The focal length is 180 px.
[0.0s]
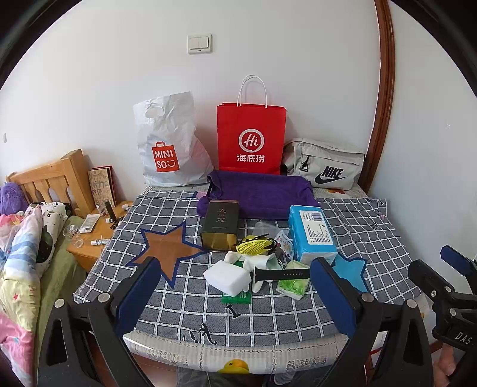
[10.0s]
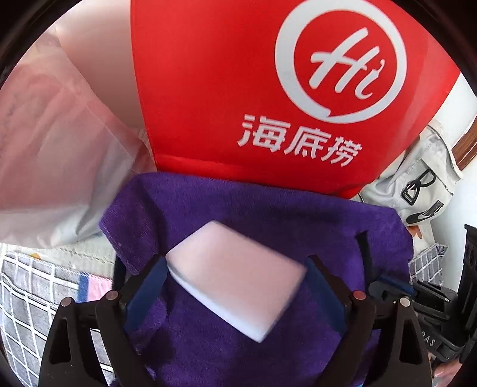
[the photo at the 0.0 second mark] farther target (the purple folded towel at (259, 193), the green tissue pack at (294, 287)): the purple folded towel
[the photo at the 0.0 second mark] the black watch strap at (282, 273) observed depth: 33.4 centimetres
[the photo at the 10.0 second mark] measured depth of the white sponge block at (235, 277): 9.9 centimetres
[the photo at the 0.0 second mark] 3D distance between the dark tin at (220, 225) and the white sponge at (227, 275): 12.3 centimetres
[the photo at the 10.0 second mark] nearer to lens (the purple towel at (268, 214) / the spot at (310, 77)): the spot at (310, 77)
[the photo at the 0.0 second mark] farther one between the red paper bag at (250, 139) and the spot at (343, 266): the red paper bag at (250, 139)
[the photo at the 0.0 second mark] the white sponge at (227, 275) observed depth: 30.5 centimetres
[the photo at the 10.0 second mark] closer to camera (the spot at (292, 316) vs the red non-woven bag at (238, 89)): the red non-woven bag at (238, 89)
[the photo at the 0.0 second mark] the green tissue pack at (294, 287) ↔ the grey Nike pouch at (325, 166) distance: 47.4 centimetres
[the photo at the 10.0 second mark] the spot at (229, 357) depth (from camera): 11.4 centimetres
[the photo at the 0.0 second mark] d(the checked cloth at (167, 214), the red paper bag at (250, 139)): 35.9 centimetres
